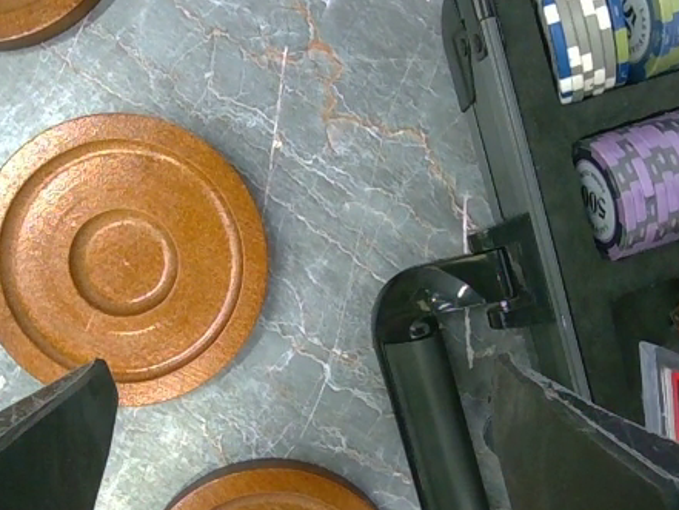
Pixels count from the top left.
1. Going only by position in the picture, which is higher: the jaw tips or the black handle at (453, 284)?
In the picture, the black handle at (453, 284) appears higher than the jaw tips.
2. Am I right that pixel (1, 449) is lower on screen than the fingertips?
Yes.
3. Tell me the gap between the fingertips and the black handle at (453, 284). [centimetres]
I'd put it at 9.8 cm.
